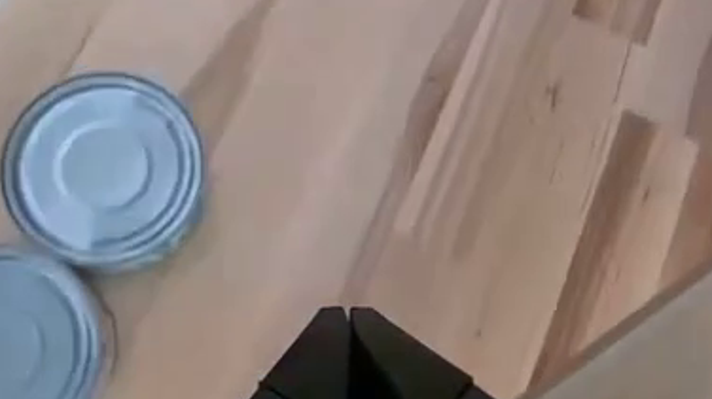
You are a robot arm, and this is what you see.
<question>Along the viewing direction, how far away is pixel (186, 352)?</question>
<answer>272 millimetres</answer>
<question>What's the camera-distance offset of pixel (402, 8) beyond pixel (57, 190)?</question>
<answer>86 millimetres</answer>
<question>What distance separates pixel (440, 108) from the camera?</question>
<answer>324 millimetres</answer>
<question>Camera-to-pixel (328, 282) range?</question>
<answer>291 millimetres</answer>
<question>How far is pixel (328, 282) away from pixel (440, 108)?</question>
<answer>108 millimetres</answer>
